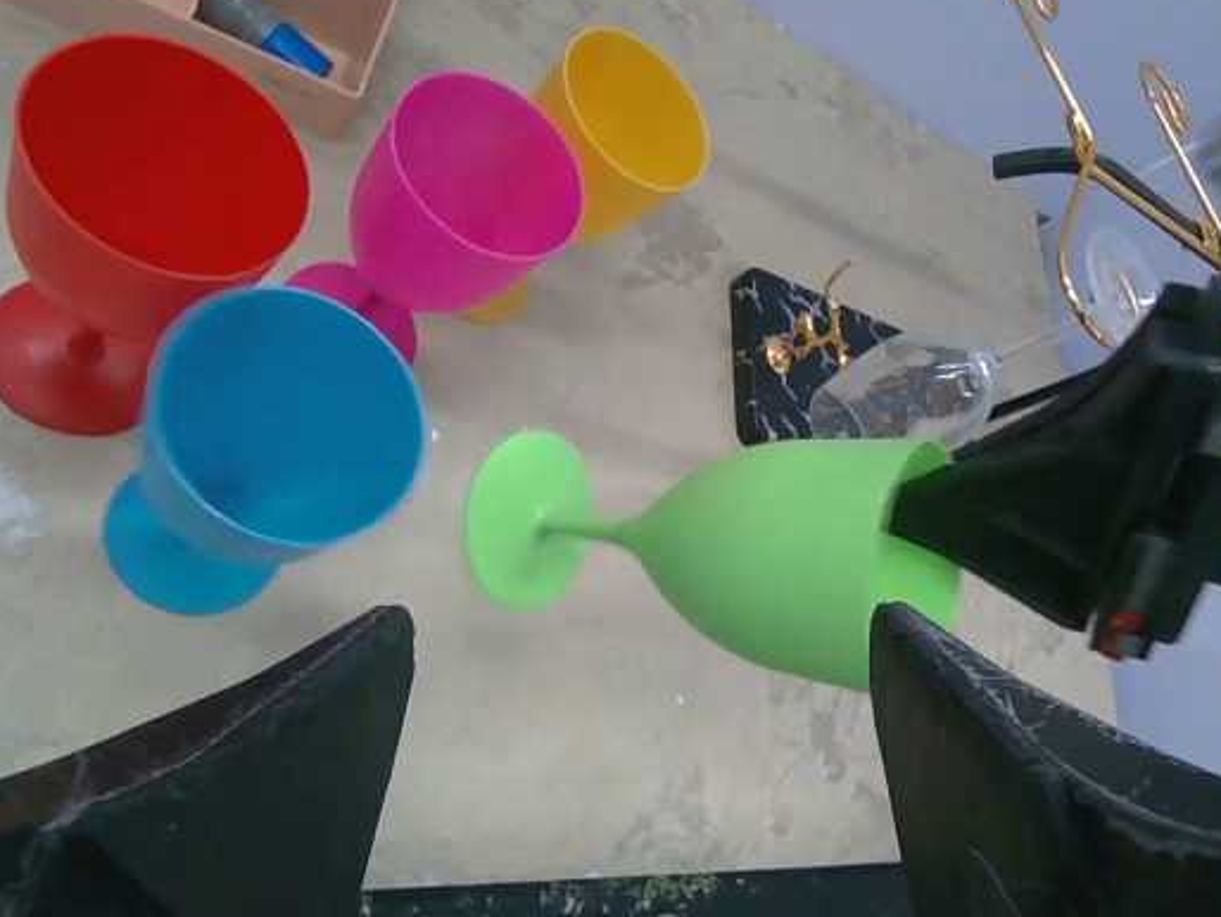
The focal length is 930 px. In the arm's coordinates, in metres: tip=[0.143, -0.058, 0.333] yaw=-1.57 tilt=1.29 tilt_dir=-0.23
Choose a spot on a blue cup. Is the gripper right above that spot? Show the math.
Blue cup: pixel (286, 412)
Spot straight below the gripper: (185, 754)
Gap right in the picture ~ -0.016 m (measured in the arm's xy plane; from this camera angle, the point appears right of the landing spot)
Gap up in the picture ~ 0.104 m
Picture right, in the arm's axes = (cos(yaw), sin(yaw)) = (cos(-1.57), sin(-1.57)) = (0.001, -1.000)
Picture up, in the arm's axes = (-sin(yaw), cos(yaw)) = (1.000, 0.001)
Move = gap right * picture right + gap up * picture up = -0.016 * (0.001, -1.000) + 0.104 * (1.000, 0.001) = (0.104, 0.016) m
New position = tip + move = (0.143, -0.058) + (0.104, 0.016) = (0.247, -0.042) m
Distance to move = sqrt(0.104**2 + 0.016**2) = 0.105 m
Lined up (within 0.02 m)? 0.105 >= 0.02, so no
